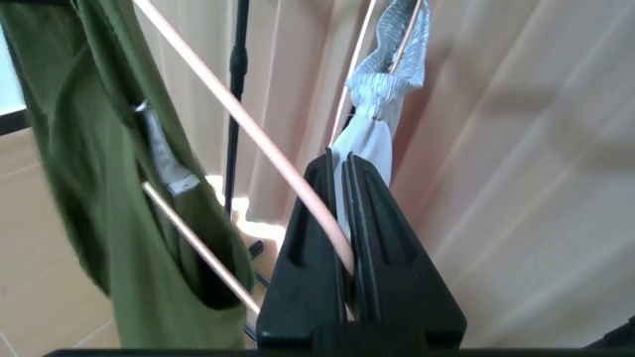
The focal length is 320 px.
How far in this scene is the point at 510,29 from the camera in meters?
0.473

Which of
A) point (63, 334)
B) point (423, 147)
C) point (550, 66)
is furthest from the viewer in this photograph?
point (63, 334)

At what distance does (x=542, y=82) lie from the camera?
1.619 feet

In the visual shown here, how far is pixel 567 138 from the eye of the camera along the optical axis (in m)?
0.520

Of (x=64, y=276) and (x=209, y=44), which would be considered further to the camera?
(x=64, y=276)

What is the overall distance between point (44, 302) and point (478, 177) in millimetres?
1304

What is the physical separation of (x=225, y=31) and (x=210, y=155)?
49.6 centimetres

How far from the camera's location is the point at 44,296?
1029 millimetres

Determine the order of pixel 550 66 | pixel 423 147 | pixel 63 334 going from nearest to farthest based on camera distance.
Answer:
pixel 550 66
pixel 423 147
pixel 63 334

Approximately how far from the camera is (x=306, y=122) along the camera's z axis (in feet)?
2.761

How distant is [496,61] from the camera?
508 mm

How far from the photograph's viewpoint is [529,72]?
494mm

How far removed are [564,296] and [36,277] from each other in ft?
4.990

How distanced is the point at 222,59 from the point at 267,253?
66.4cm

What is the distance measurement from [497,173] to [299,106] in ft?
1.527

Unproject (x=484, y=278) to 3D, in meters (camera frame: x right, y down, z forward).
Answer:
(0.418, 0.245, 0.787)

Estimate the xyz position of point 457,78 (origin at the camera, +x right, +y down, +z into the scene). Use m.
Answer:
(0.245, -0.170, 0.549)

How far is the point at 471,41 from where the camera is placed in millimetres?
504

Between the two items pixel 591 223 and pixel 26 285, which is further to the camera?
pixel 26 285

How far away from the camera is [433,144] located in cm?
64.9

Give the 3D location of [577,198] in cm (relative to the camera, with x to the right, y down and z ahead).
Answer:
(46.9, 3.6, 56.8)

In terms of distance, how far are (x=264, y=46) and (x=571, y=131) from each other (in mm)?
596

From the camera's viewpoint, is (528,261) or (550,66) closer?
(550,66)
